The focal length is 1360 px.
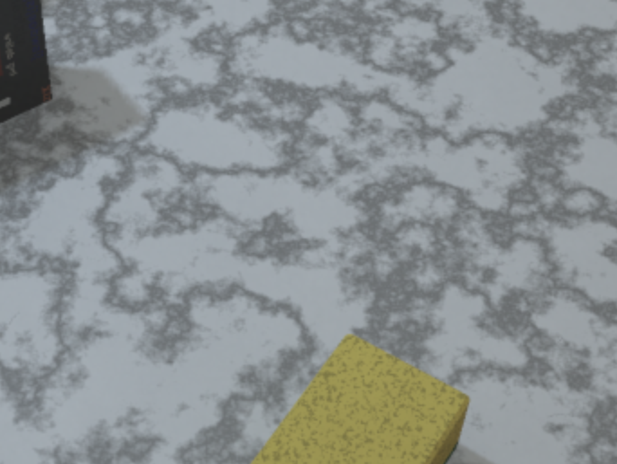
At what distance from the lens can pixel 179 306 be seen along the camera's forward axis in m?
0.675

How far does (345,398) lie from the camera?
1.964ft

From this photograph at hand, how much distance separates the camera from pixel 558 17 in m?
0.828

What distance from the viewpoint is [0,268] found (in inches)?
26.87

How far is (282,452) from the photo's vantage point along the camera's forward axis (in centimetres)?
57.9
